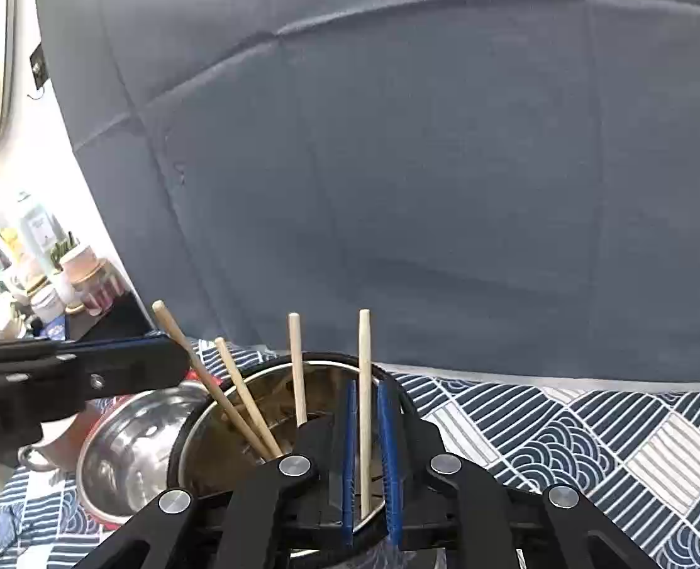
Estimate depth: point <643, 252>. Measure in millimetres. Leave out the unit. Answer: 214
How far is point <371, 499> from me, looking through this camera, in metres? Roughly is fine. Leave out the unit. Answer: 0.12
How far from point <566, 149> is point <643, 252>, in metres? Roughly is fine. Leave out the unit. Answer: 0.09
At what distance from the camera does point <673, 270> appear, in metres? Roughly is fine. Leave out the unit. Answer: 0.21
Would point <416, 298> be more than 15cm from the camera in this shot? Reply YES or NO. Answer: YES.
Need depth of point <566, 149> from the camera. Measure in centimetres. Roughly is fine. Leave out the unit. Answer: 20
